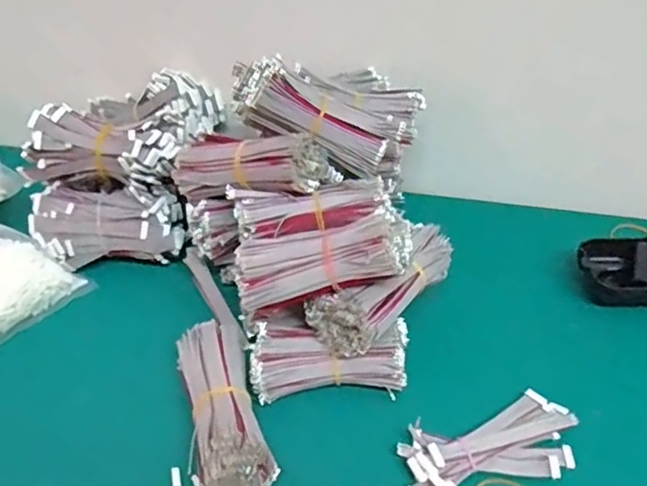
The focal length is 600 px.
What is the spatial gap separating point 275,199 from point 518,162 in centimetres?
24.9

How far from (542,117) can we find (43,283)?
1.370 feet

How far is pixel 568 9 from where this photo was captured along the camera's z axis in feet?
1.596

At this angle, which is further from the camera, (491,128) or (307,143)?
(491,128)

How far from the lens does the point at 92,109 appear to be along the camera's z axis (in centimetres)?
51.7

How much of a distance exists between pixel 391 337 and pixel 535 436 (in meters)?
0.099

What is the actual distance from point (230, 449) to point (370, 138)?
206mm

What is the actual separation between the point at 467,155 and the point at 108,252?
309 millimetres

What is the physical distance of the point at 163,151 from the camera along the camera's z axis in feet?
1.439

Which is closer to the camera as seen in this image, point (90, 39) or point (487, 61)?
point (487, 61)

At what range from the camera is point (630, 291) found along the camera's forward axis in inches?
16.54

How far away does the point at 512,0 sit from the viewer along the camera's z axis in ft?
1.578

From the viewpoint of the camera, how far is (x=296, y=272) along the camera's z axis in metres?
0.341

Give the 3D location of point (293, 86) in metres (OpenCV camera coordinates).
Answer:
(-0.019, -0.097, 0.369)

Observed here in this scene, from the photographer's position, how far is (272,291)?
0.340 metres

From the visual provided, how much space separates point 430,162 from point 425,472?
276 mm

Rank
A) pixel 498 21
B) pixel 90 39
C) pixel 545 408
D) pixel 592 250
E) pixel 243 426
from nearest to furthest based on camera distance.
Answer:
pixel 243 426
pixel 545 408
pixel 592 250
pixel 498 21
pixel 90 39

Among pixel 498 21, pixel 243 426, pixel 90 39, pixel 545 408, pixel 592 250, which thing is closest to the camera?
pixel 243 426

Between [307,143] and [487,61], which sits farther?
[487,61]

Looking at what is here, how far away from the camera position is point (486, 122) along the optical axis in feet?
1.672

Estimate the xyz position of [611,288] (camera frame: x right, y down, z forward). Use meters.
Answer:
(0.204, 0.032, 0.423)

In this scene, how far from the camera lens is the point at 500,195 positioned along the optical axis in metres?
0.529

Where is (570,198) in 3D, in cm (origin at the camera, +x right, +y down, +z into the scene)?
(21.4, -3.9, 51.8)
